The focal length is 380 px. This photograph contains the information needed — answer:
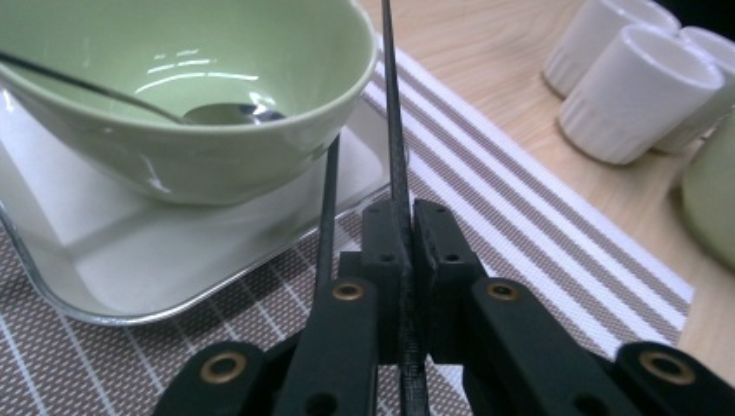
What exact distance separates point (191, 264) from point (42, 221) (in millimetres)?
55

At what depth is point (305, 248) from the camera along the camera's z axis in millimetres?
158

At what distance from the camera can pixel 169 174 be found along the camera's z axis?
10.9cm

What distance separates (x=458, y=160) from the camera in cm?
21.8

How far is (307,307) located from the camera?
143mm

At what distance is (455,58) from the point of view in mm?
292

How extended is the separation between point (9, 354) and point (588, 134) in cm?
29.9

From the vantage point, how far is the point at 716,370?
6.94 inches

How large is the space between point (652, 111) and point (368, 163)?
171 millimetres

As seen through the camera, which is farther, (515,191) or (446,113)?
(446,113)

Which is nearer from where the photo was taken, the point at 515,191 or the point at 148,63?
the point at 148,63

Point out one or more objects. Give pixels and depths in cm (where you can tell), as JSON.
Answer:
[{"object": "spoon", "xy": [217, 111]}, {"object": "bowl", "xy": [174, 85], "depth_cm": 17.4}, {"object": "plate", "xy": [104, 250], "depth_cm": 13.5}]

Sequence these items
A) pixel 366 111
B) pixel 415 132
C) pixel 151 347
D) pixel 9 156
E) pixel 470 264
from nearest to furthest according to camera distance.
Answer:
1. pixel 470 264
2. pixel 151 347
3. pixel 9 156
4. pixel 366 111
5. pixel 415 132

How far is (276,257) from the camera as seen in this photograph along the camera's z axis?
152mm

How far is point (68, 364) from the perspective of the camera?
0.370 feet

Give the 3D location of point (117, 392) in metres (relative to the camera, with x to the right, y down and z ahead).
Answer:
(-0.076, 0.056, 0.112)

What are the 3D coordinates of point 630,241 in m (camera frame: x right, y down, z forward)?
(0.150, 0.020, 0.215)

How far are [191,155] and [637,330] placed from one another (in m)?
0.205
